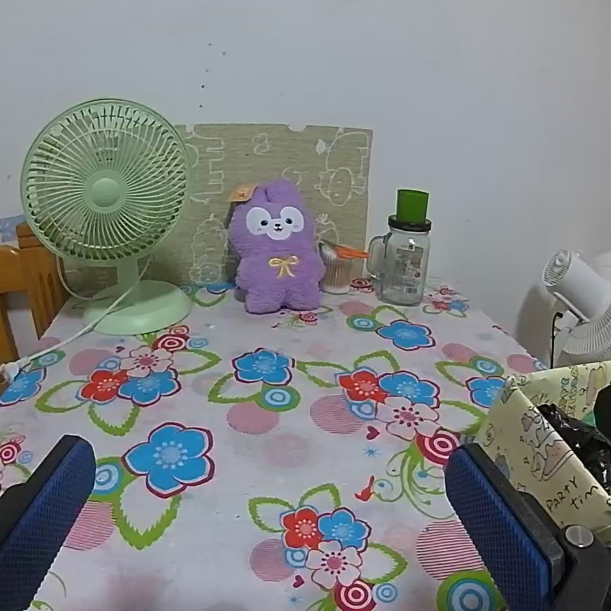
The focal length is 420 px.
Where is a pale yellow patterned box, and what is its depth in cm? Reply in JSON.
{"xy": [517, 435], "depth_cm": 28.0}
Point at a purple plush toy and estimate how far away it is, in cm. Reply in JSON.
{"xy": [280, 271], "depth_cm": 62.9}
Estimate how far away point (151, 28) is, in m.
0.556
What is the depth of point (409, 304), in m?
0.675
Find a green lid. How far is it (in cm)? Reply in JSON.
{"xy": [409, 199], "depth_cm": 61.7}
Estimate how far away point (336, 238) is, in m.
0.765
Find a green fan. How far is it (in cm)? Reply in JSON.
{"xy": [104, 187], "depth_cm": 44.6}
